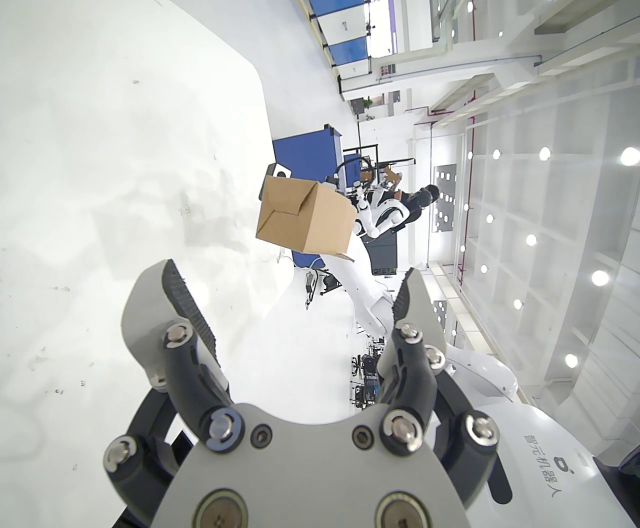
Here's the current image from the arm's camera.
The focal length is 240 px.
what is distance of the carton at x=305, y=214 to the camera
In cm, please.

26.8cm.

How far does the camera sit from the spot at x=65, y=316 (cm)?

20.6cm.

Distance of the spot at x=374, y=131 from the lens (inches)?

279.9in.

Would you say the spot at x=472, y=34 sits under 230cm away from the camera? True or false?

False.

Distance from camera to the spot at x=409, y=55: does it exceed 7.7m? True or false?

False.

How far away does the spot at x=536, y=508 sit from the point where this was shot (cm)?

21.9cm.

